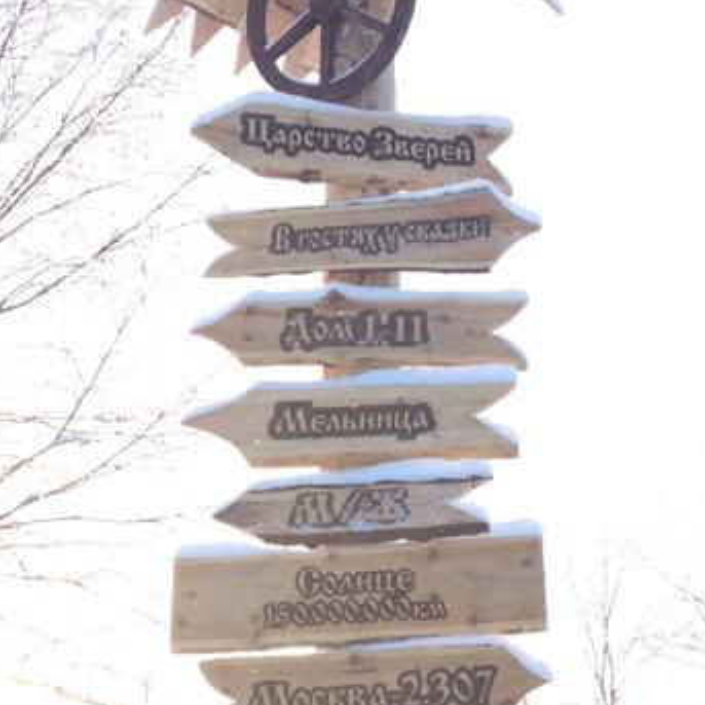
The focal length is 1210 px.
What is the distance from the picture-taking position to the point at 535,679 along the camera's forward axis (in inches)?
165

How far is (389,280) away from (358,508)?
964mm

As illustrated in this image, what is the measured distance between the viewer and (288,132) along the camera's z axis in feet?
15.8

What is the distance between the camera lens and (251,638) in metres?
4.18

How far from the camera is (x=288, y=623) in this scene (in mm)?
4186

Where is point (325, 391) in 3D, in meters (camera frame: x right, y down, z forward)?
(-0.10, 0.14, 4.44)

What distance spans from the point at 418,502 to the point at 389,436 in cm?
27

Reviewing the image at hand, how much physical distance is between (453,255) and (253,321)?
82cm

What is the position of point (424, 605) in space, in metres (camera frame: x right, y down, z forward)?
(0.25, 0.89, 4.22)

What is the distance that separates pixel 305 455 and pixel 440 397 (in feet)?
1.79

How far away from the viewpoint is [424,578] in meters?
4.25

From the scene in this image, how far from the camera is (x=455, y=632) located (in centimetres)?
421

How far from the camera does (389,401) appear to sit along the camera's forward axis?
175 inches

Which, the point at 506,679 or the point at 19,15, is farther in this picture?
the point at 19,15

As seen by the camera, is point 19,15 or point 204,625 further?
point 19,15

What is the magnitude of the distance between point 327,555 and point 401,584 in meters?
0.28

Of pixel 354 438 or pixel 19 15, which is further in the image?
pixel 19 15

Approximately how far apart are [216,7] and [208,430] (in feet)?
8.63

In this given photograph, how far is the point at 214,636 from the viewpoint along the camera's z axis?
4.18 meters

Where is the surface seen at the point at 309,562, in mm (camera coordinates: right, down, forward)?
(-153, 743, 4266)

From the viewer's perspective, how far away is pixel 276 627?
165 inches
